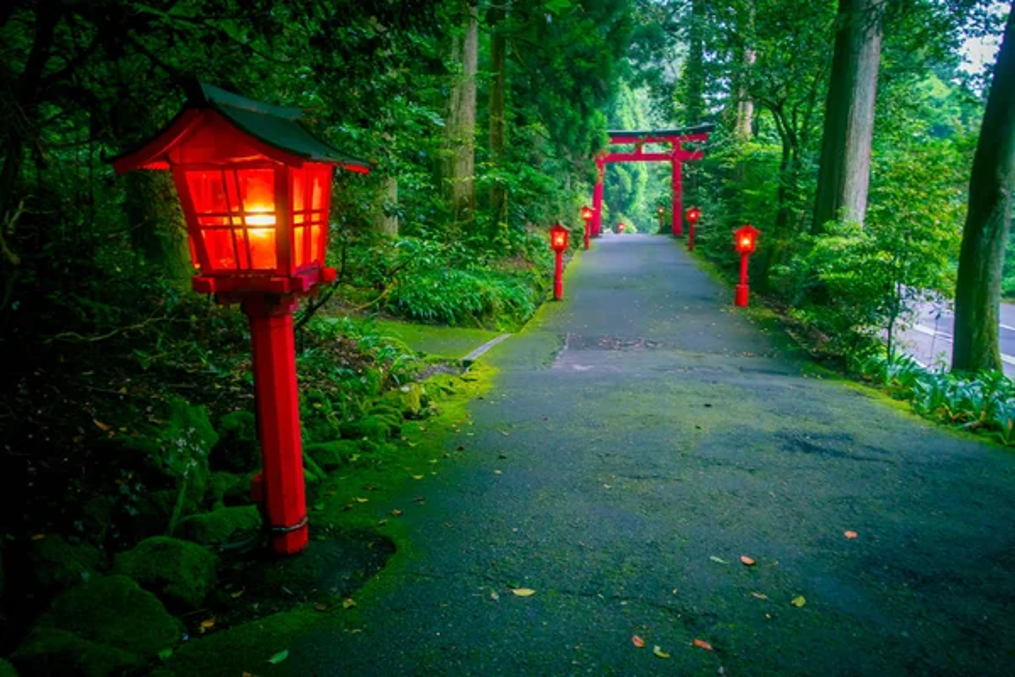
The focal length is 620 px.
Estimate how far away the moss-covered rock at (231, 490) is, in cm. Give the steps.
Edge pixels: (207, 490), (249, 490)
Actual span: about 25.9 cm
Span in pixels = 249 - 207 = 42 px
Distance = focal length * actual span / span in pixels = 620 * 25.9 / 42 = 382.3 cm
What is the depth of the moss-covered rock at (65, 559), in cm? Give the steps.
Edge pixels: (29, 556), (102, 556)
Actual span: about 32.5 cm
Span in pixels = 102 - 29 = 73 px
Distance = focal length * actual span / span in pixels = 620 * 32.5 / 73 = 276.0 cm
